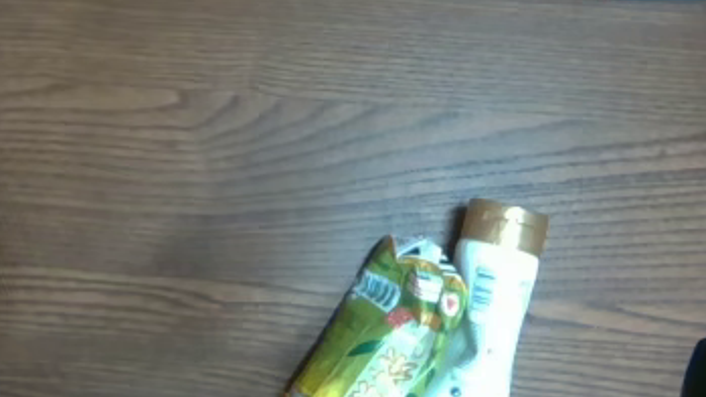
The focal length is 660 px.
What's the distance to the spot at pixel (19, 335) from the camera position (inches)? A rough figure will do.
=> 16
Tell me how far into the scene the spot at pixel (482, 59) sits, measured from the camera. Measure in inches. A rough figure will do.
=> 18
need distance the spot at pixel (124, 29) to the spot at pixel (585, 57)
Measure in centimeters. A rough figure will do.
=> 32
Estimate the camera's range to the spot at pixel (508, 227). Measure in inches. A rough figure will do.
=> 15
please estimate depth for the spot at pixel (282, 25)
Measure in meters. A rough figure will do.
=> 0.44
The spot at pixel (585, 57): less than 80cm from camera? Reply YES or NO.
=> YES
